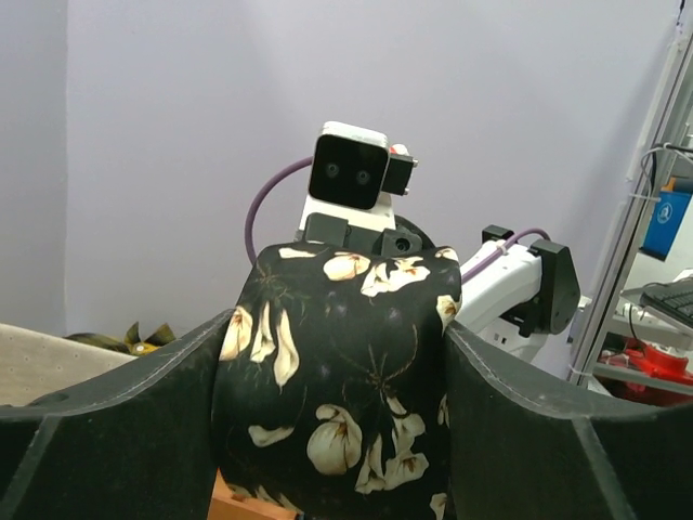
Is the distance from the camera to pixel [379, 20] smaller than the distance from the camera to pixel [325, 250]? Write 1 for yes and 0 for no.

0

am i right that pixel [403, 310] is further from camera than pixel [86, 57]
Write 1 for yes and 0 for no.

0

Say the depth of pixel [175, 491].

0.093 meters

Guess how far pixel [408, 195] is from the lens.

0.760 meters

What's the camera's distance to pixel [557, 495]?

0.059 meters

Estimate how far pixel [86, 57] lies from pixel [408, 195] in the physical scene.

0.632 meters

